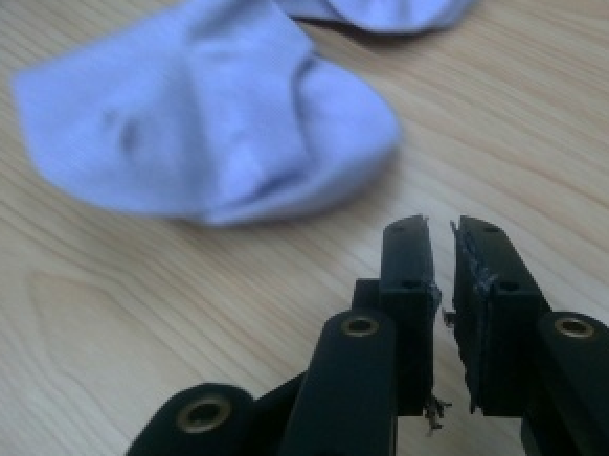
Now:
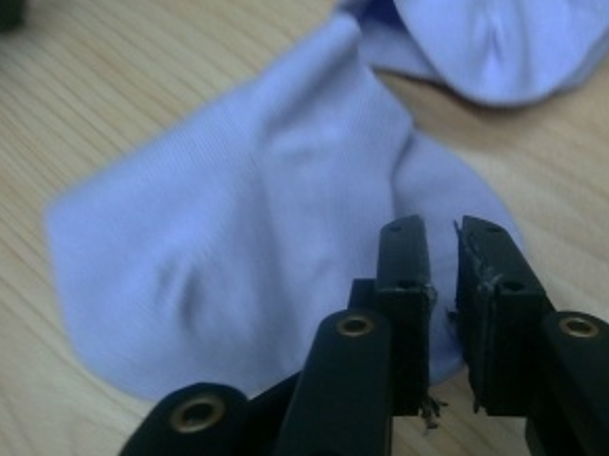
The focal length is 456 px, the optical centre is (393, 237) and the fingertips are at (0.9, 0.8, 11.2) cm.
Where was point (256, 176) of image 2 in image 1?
[183, 67]
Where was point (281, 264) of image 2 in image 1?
[204, 131]
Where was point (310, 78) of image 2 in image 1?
[227, 2]
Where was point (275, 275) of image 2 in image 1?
[199, 137]
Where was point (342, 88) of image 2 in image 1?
[253, 15]
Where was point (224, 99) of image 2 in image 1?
[156, 13]
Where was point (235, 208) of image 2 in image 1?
[166, 85]
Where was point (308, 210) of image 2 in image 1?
[226, 95]
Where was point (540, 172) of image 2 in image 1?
[420, 86]
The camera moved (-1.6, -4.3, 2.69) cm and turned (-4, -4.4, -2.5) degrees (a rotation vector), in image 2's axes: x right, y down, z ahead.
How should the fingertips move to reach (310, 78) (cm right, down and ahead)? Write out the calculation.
Match in image 1: (227, 2)
Lens distortion: small
Corrected for the turn = (227, 2) rotated by (4, 4.4, 2.5) degrees = (271, -40)
Shift in y = -40 − 78 = -118 px
Pixels from centre = -40 − 237 = -277 px
Depth = (focal length × move down − pixels from centre × move ahead) / shift = (456 × (-4.3) − (-277) × 2.69) / (-118) = (-1960.8 − (-745.13)) / (-118) = -1215.67 / (-118) = 10.3 cm
Right of the camera = (x − centre x) × depth / focal length = (310 − 393) × 10.3 / 456 = -1.9 cm
Down from the camera = (y − centre y) × depth / focal length = (78 − 237) × 10.3 / 456 = -3.6 cm
Offset = (right, down, depth) − fingertips = (-1.9, -3.6, 10.3) − (0.9, 0.8, 11.2) = (-2.8, -4.4, -0.9) cm
Between the fingers? no
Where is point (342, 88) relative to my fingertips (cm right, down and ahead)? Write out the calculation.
Match in image 1: (253, 15)
Lens distortion: small
Corrected for the turn = (253, 15) rotated by (4, 4.4, 2.5) degrees = (297, -26)
Shift in y = -26 − 88 = -114 px
Pixels from centre = -26 − 237 = -263 px
Depth = (focal length × move down − pixels from centre × move ahead) / shift = (456 × (-4.3) − (-263) × 2.69) / (-114) = (-1960.8 − (-707.47)) / (-114) = -1253.33 / (-114) = 11.0 cm
Right of the camera = (x − centre x) × depth / focal length = (342 − 393) × 11.0 / 456 = -1.2 cm
Down from the camera = (y − centre y) × depth / focal length = (88 − 237) × 11.0 / 456 = -3.6 cm
Offset = (right, down, depth) − fingertips = (-1.2, -3.6, 11.0) − (0.9, 0.8, 11.2) = (-2.1, -4.4, -0.2) cm
Between the fingers? no
